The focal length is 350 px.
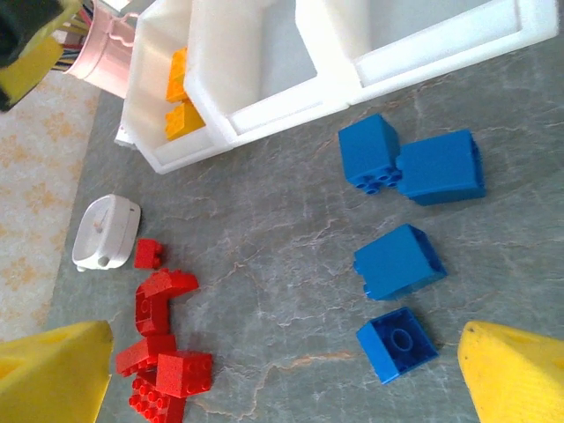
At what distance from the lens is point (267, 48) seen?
356 millimetres

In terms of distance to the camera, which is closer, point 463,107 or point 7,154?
point 463,107

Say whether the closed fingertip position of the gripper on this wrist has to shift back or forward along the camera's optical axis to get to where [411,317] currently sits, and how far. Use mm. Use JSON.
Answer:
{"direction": "forward", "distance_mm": 112}

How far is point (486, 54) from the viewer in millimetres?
193

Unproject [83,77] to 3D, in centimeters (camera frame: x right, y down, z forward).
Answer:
(-25.0, -16.2, 42.1)

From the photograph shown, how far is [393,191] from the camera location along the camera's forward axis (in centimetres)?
24.1

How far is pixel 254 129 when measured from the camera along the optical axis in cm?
29.3

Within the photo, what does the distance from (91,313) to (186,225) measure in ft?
0.758

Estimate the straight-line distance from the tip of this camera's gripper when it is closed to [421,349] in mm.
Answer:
141

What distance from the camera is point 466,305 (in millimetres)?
198

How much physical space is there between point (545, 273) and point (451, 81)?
0.134 m

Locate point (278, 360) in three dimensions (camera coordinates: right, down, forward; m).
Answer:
(-0.005, 0.120, 0.271)

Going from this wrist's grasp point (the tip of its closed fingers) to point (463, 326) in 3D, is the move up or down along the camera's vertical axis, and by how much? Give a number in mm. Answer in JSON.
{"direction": "down", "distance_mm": 33}

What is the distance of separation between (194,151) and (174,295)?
15.2 cm

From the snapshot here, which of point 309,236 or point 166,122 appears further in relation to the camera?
point 166,122

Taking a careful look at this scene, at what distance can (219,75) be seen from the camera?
1.002 feet

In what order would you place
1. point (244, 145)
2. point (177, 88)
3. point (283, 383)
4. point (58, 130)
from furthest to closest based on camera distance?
point (58, 130) → point (177, 88) → point (244, 145) → point (283, 383)

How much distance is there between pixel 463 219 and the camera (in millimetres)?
209

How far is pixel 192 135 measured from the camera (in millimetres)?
332

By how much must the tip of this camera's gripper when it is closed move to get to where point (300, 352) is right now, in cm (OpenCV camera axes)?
(1.1, 7.4, 16.7)

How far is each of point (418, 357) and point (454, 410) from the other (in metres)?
0.034

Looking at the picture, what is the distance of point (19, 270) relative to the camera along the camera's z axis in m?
0.613

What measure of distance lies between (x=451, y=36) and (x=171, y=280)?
0.297 metres

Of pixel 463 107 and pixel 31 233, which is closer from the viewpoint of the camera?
pixel 463 107

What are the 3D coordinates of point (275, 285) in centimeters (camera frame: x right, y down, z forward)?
(-0.8, 6.5, 28.9)

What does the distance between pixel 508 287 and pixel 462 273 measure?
2.4 cm

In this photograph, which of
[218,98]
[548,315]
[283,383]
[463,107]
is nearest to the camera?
[548,315]
